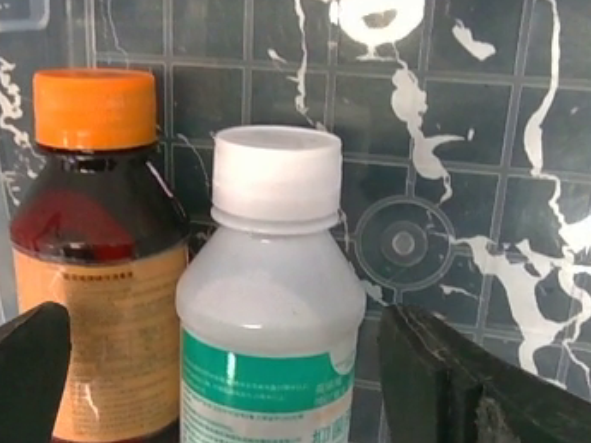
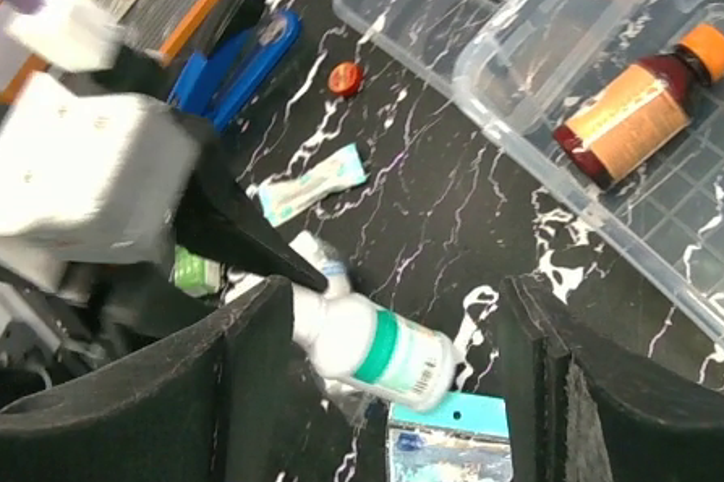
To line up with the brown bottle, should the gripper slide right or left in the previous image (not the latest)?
Left.
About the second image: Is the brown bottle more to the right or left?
Right.
